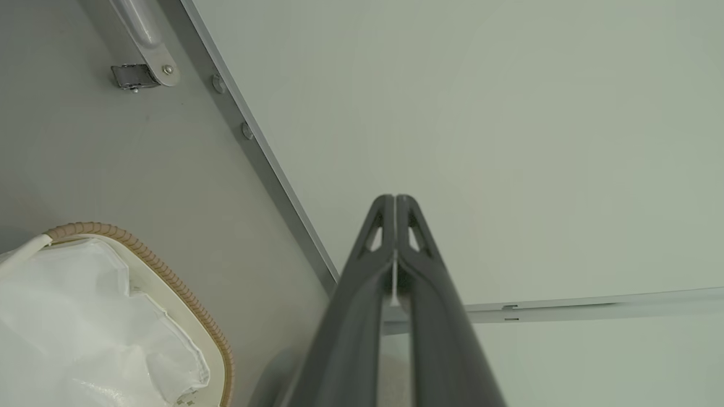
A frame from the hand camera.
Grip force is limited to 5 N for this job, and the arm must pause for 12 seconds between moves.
the spot at <102, 300> vs the spot at <652, 400>, which is further away
Answer in a sentence. Given the spot at <102, 300> and the spot at <652, 400>, the farther one from the lens is the spot at <652, 400>.
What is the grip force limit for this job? The grip force limit is 5 N.
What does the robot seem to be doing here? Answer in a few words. Possibly reaching toward a pale panel
Which is farther out, the spot at <719, 383> or the spot at <192, 387>? Answer in a sentence. Between the spot at <719, 383> and the spot at <192, 387>, the one lying at greater depth is the spot at <719, 383>.
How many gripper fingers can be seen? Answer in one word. Two
Where along the depth axis is the spot at <273, 366>, counting from the camera? Answer in a sentence. The camera's distance to the spot at <273, 366> comes out to 30.7 inches.
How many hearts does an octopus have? An octopus has three hearts.
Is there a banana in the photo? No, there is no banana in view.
Tell me if the basket at <160, 278> is nearer to the camera than 22 inches. Yes.
